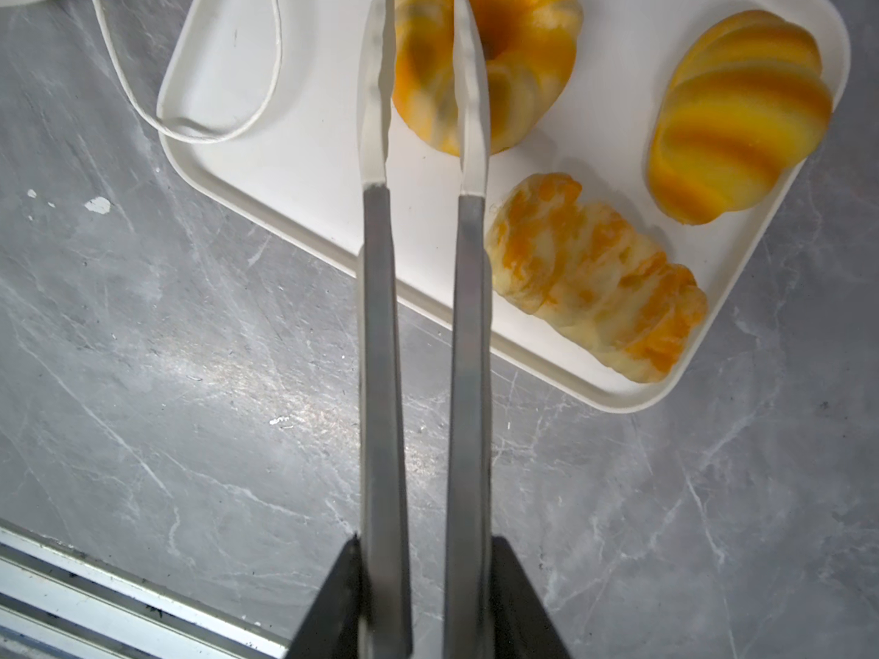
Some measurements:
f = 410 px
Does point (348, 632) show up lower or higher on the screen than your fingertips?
Lower
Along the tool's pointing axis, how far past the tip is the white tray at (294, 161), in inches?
6.7 inches
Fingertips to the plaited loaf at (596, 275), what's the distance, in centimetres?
13.7 centimetres
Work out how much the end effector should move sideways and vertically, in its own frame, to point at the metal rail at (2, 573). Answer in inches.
10.0 inches to the left; 5.9 inches down
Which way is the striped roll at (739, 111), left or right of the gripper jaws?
Right
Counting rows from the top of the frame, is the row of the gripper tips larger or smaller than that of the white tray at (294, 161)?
Larger
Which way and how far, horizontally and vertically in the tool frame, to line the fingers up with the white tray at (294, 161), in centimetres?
6.6 centimetres to the left; 6.2 centimetres up
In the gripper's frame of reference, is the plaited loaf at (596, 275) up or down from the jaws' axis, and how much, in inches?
0.9 inches up
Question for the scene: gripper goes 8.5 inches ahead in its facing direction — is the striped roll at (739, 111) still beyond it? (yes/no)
No
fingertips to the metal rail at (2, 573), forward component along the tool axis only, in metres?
0.100 metres
